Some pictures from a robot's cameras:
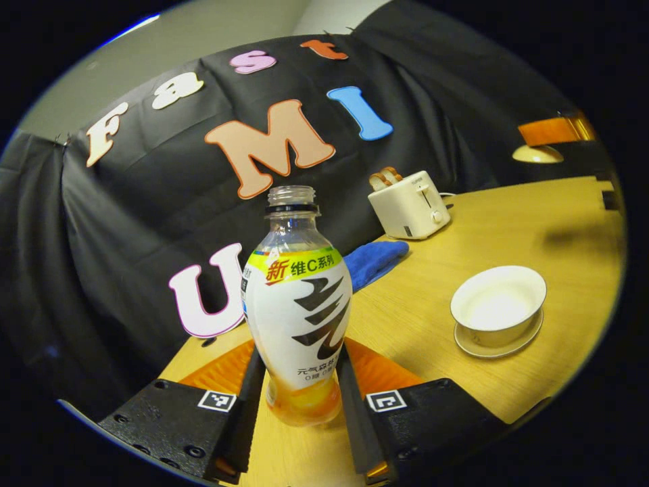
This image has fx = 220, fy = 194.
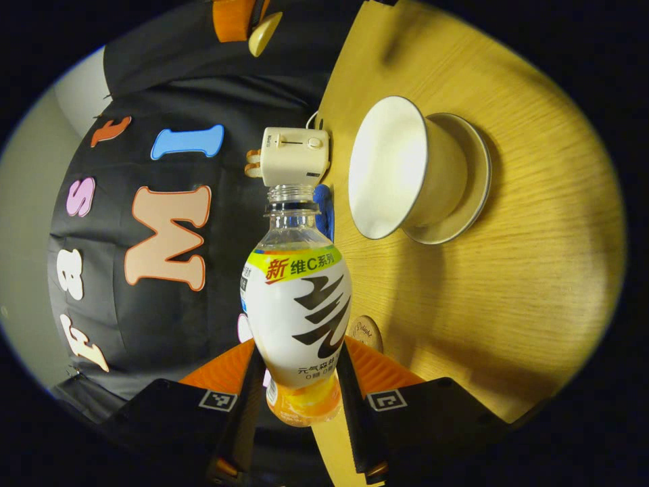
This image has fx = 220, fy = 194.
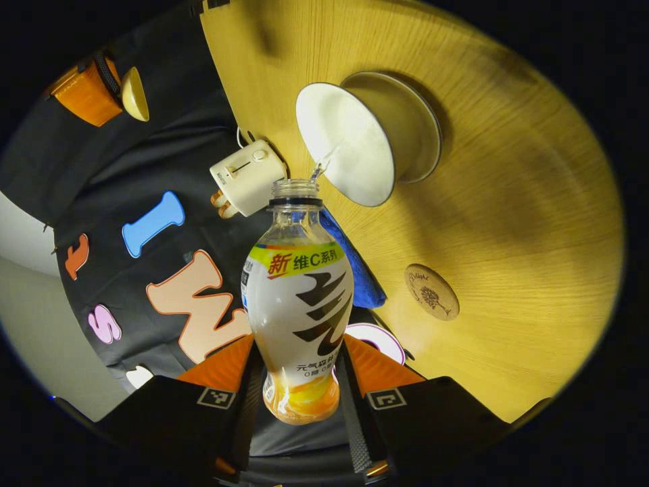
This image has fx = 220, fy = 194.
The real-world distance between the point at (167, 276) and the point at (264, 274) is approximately 76.6 cm.
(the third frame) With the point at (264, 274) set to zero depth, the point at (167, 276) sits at 53.2 cm.
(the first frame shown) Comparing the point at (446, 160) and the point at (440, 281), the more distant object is the point at (446, 160).
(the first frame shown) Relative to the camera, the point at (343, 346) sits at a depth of 12.2 cm.
